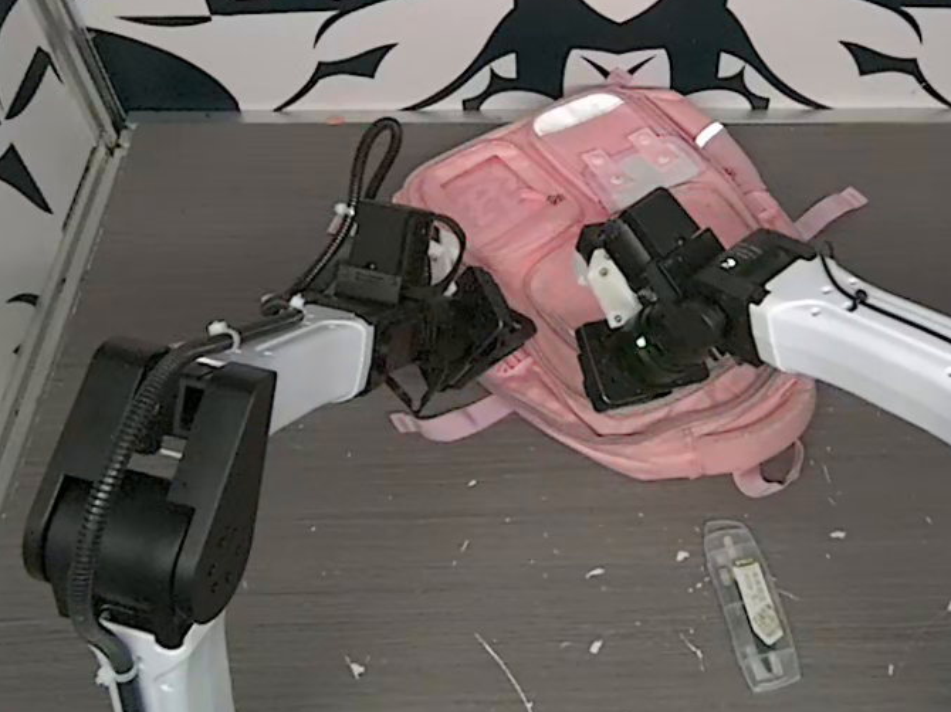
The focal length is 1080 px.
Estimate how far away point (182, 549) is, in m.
0.509
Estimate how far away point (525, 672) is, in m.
0.857
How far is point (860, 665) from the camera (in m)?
0.857
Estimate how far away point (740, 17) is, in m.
1.201
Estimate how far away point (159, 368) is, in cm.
56.6
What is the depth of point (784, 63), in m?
1.240
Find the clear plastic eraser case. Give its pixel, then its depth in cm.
(752, 603), 86.9 cm
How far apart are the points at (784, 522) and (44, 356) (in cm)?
74.2
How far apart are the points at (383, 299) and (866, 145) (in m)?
0.677
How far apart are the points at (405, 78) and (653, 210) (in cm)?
57.9
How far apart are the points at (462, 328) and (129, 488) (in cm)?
38.8
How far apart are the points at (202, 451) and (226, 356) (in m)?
0.064
